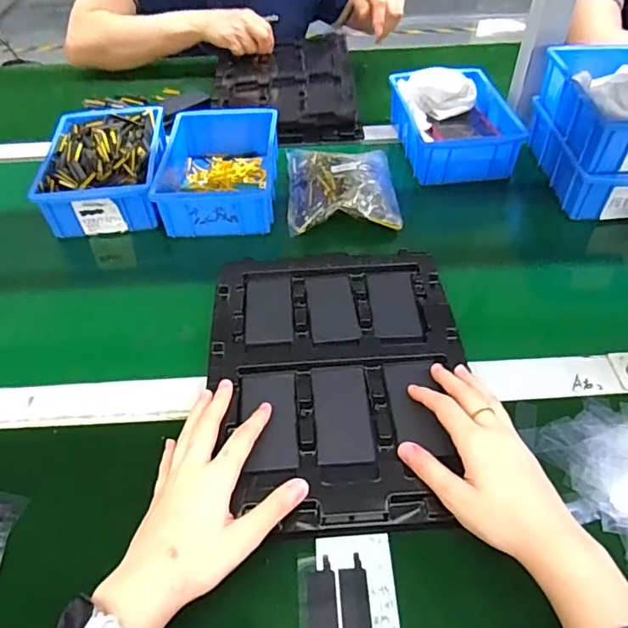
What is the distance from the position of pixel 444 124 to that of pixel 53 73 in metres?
0.736

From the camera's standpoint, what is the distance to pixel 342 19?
1048 mm

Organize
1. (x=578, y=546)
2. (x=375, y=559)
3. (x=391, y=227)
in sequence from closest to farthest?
(x=578, y=546) < (x=375, y=559) < (x=391, y=227)

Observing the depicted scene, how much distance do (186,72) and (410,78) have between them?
0.464m

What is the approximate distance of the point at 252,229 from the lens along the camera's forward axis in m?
0.616

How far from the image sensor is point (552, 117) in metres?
0.661

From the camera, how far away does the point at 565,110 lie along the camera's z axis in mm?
630

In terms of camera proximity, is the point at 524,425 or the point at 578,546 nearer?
the point at 578,546

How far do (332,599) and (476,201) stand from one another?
545mm

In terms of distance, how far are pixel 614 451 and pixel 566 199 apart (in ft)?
1.073

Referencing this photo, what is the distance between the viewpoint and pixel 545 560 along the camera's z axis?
12.34 inches

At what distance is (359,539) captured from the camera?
37.6 centimetres

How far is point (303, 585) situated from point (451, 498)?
0.382 feet

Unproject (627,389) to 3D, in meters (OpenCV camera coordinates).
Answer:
(0.271, 0.066, 0.454)

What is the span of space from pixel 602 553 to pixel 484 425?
10.1 cm

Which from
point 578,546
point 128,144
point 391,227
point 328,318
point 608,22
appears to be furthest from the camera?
point 608,22

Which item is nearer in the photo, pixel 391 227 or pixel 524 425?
pixel 524 425

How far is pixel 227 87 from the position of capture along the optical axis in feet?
2.795

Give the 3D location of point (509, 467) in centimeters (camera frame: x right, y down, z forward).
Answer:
(12.9, 10.1, 34.6)

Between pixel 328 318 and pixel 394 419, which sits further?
pixel 328 318

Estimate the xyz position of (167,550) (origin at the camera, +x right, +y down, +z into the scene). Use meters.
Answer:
(-0.089, 0.143, 0.319)

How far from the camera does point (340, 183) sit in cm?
61.8

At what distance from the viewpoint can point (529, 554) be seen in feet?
1.050
